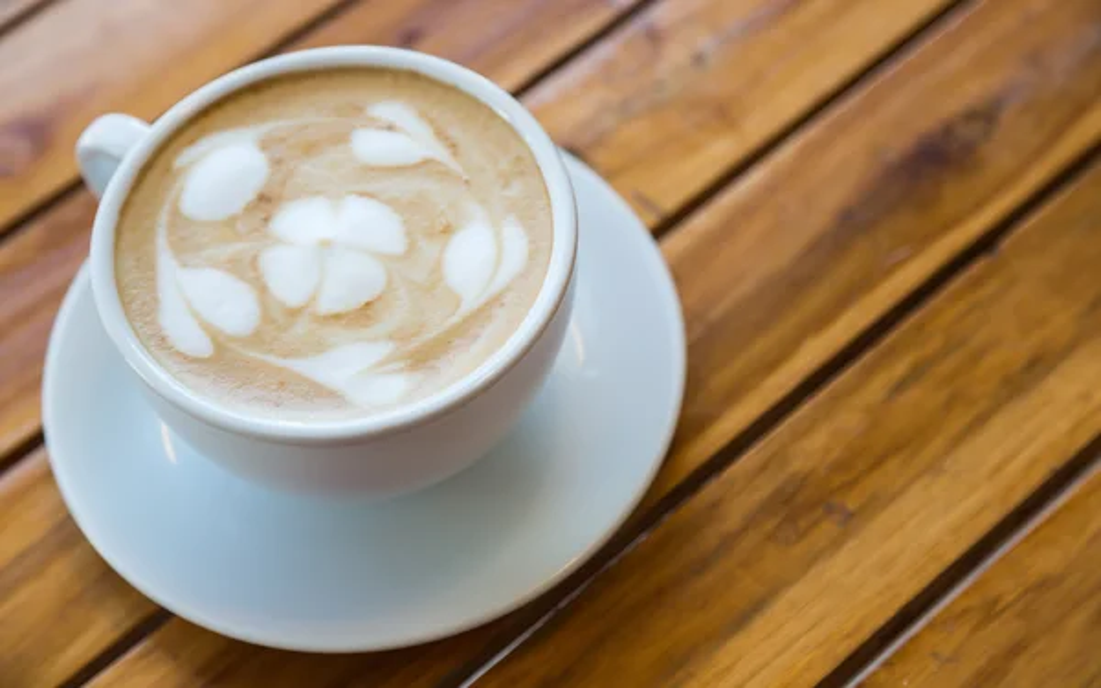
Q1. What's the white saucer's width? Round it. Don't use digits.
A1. Five inches

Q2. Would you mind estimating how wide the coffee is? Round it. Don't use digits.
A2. Four inches

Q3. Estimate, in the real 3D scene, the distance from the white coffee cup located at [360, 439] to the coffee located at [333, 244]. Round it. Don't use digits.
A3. Two inches

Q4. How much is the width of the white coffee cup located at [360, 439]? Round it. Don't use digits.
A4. Four inches

